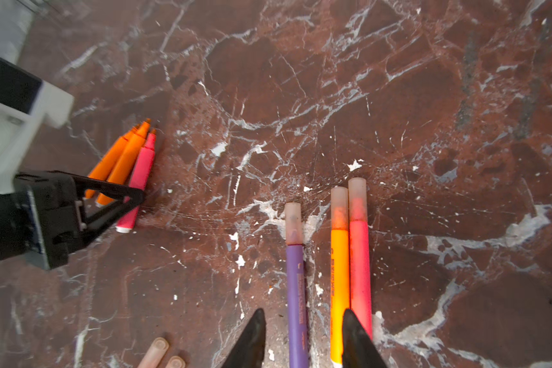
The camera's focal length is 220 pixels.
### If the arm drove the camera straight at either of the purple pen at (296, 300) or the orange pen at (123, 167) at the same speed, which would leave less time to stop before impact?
the purple pen

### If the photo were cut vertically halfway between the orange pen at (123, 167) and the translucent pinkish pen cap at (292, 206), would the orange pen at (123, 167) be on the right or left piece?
left

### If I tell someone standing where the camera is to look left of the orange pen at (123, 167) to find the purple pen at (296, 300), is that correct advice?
no

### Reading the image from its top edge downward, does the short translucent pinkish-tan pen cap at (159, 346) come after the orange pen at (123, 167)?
yes

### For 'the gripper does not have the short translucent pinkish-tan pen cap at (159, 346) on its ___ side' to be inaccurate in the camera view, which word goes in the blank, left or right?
left

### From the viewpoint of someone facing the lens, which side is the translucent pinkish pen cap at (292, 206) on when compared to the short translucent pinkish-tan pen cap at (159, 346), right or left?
left

